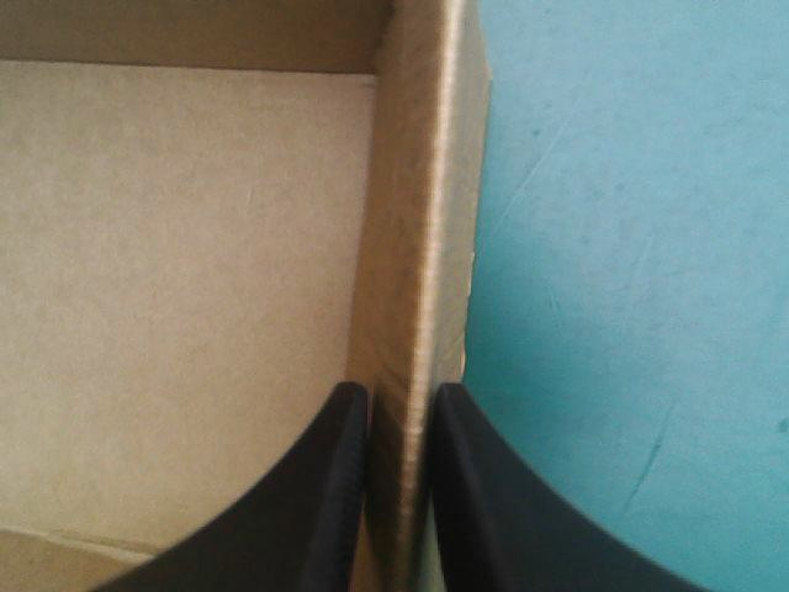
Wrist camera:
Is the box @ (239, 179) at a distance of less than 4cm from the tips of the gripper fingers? no
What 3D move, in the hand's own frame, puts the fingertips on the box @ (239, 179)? left by 5.0cm / up by 3.1cm / forward by 8.7cm
